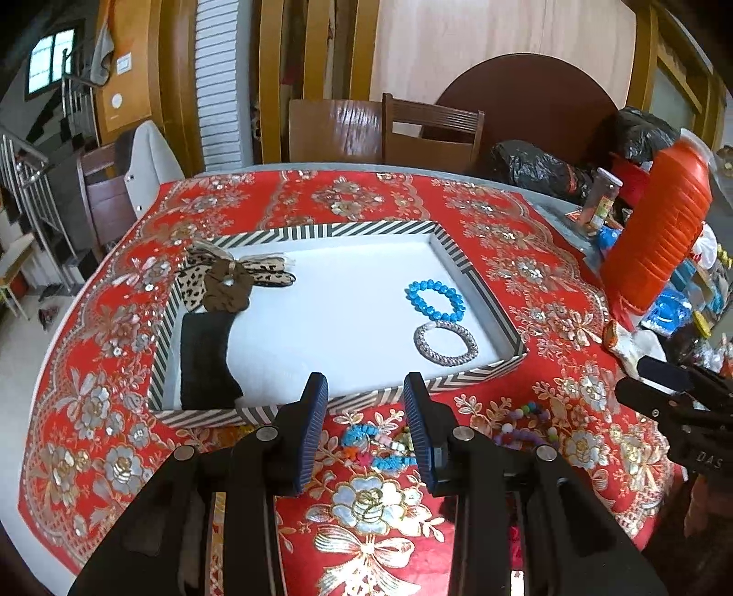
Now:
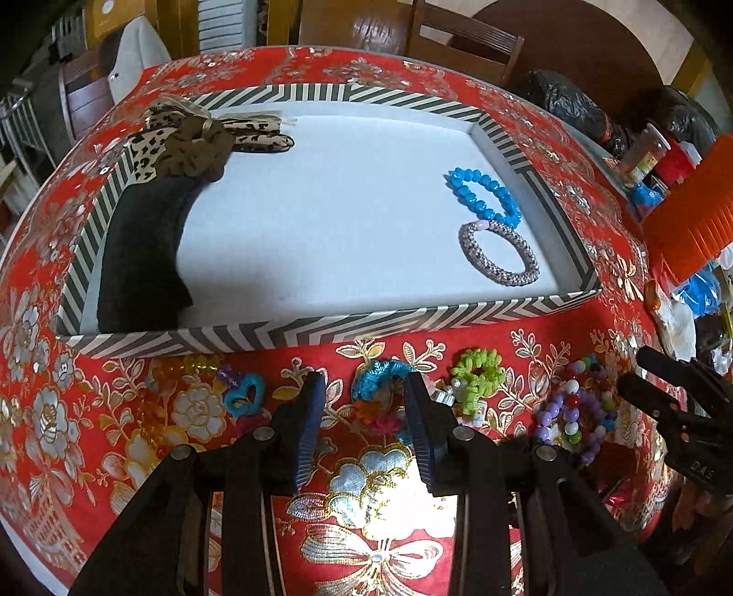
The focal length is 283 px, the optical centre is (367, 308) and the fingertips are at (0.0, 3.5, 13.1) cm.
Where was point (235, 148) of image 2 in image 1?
[254, 284]
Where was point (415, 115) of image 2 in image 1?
[383, 238]
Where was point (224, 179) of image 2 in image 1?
[250, 308]
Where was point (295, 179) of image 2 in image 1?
[298, 306]
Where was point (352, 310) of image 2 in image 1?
[340, 393]
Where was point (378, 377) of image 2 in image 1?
[359, 434]
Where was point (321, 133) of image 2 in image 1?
[314, 265]
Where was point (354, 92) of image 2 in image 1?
[334, 229]
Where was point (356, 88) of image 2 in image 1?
[336, 225]
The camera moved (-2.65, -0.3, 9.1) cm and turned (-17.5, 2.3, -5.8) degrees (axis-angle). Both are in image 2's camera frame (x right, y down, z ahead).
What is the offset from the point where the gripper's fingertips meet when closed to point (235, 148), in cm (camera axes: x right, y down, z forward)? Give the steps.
Same point in image 1: (254, 284)
Lens distortion: too large to triangulate
Depth ≈ 18.2 cm
Right of the camera ≈ -10.6 cm
Down from the camera ≈ -12.8 cm
From the fingertips = (right, down, depth) − fingertips = (-10.6, -12.8, 18.2) − (0.0, 3.5, 13.1) = (-10.6, -16.3, 5.1) cm
Would the fingertips close on that exact spot? no
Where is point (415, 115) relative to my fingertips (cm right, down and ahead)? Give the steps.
Same point in image 1: (383, 238)
Lens distortion: too large to triangulate
Depth ≈ 23.6 cm
Right of the camera ≈ 5.0 cm
Down from the camera ≈ -19.6 cm
From the fingertips = (right, down, depth) − fingertips = (5.0, -19.6, 23.6) − (0.0, 3.5, 13.1) = (5.0, -23.1, 10.5) cm
Would the fingertips close on that exact spot? no
